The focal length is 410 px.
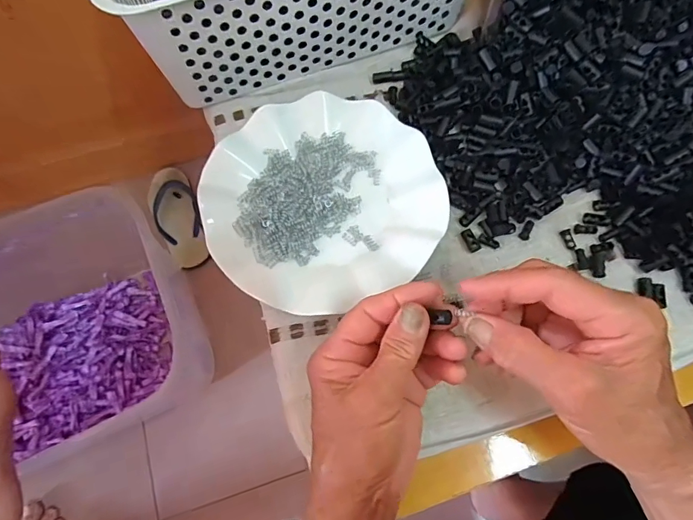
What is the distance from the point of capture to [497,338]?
0.217 metres

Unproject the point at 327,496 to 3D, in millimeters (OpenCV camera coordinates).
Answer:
(-10, 123, 212)

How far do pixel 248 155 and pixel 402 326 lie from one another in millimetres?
196

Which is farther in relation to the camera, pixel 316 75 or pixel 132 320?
pixel 132 320

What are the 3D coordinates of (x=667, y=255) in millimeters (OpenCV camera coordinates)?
(240, -3, 305)

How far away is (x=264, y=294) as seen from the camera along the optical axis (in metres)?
0.291

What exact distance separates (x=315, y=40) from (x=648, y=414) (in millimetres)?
340

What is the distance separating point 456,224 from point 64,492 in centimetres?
84.8

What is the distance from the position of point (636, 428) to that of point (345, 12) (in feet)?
1.100

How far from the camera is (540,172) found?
13.05 inches

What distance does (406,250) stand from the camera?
0.309 m

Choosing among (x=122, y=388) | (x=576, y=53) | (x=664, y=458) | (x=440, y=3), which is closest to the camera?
(x=664, y=458)

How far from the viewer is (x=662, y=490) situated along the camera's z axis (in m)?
0.208

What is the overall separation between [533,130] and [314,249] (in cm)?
21.1

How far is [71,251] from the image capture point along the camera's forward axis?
2.770 ft

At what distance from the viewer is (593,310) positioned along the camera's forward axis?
19.8 cm

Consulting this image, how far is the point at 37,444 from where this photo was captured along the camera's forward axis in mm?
683

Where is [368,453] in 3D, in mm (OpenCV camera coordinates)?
(11, 100, 210)

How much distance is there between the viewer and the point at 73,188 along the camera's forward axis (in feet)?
2.690

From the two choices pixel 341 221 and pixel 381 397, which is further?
pixel 341 221

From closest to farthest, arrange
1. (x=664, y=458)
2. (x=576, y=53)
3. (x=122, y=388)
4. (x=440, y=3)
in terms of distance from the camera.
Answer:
(x=664, y=458) < (x=576, y=53) < (x=440, y=3) < (x=122, y=388)

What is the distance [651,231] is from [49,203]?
966mm

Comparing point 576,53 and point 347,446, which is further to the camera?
point 576,53
